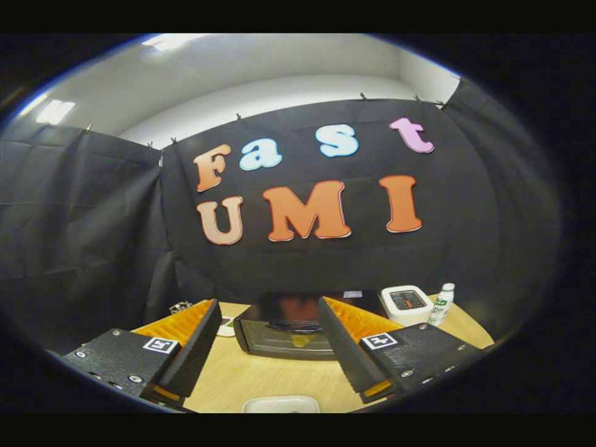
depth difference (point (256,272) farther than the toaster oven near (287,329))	57.6 cm
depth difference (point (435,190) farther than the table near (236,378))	39.2 cm
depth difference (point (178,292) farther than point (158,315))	19.9 cm
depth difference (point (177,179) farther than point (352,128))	23.9 cm
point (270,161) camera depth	92.8 cm
